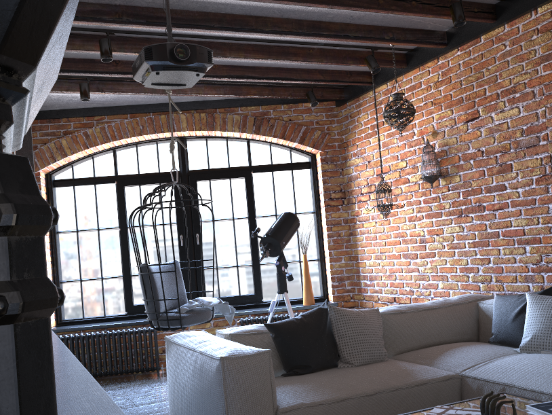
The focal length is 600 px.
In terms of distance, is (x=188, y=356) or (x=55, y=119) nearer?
(x=188, y=356)

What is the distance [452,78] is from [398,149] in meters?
0.88

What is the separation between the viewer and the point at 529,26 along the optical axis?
4204 millimetres

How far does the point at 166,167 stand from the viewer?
144ft

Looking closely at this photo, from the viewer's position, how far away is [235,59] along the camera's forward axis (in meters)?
4.68

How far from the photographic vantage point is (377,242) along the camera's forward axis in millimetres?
5928

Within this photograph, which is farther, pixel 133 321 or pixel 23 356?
pixel 133 321

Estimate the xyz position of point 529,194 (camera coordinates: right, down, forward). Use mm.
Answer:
(1756, -87, 4249)

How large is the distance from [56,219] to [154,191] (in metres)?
4.50

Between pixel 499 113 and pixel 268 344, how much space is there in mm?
2416

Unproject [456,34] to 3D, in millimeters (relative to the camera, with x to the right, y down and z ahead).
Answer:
(1394, -1334, 4769)

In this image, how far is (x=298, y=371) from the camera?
3.42m

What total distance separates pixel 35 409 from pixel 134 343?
229 inches

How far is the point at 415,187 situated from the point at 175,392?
299 centimetres

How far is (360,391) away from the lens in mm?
3040

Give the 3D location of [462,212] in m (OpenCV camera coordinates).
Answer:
(1.48, 0.04, 4.86)

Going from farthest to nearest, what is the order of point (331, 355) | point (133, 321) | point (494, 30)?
point (133, 321)
point (494, 30)
point (331, 355)

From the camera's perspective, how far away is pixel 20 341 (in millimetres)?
218

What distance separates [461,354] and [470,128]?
1.92m

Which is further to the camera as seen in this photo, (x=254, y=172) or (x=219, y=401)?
(x=254, y=172)

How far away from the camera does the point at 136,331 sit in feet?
19.0

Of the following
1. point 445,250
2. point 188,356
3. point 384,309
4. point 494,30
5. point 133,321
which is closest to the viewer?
point 188,356

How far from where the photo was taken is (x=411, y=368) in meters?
3.39
